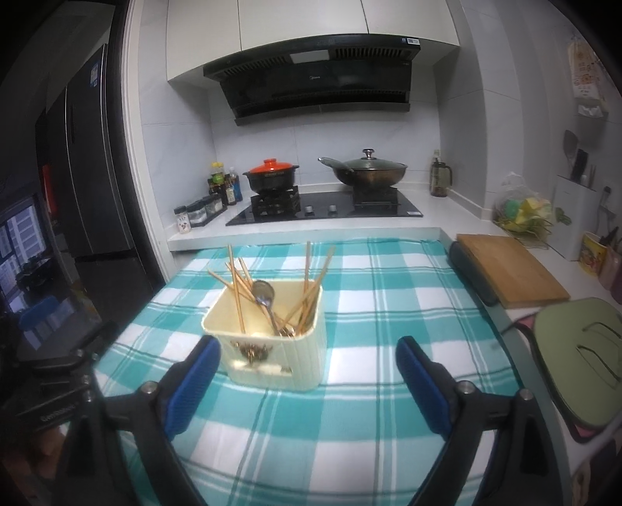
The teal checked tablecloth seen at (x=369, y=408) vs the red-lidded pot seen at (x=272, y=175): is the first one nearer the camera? yep
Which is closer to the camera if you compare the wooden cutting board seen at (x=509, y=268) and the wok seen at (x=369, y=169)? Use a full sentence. Comparing the wooden cutting board seen at (x=509, y=268) with the wok seen at (x=369, y=169), the nearer to the camera is the wooden cutting board.
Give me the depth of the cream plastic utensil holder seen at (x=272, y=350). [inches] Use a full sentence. The cream plastic utensil holder seen at (x=272, y=350) lies at roughly 11 inches from the camera.
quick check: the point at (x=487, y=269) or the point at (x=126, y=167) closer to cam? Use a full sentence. Between the point at (x=487, y=269) and the point at (x=126, y=167), the one closer to the camera is the point at (x=487, y=269).
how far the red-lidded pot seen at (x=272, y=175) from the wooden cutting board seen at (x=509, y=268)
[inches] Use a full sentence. The red-lidded pot seen at (x=272, y=175) and the wooden cutting board seen at (x=509, y=268) sit about 35 inches from each other.
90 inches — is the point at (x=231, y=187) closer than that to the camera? yep
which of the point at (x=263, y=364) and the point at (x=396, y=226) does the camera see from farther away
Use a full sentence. Of the point at (x=263, y=364) and the point at (x=396, y=226), the one farther from the camera is the point at (x=396, y=226).
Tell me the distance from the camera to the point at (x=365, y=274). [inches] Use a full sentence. The camera sees the point at (x=365, y=274) at a depth of 23 inches.
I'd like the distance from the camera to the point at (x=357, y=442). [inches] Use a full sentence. The point at (x=357, y=442) is at a depth of 10 inches.
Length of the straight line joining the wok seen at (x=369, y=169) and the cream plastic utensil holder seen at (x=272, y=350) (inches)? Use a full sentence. Going straight from the wok seen at (x=369, y=169) to the cream plastic utensil holder seen at (x=272, y=350) covers 29 inches.
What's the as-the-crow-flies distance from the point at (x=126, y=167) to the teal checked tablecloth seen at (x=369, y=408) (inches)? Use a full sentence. From the point at (x=126, y=167) to the teal checked tablecloth seen at (x=369, y=408) it is 40 inches.
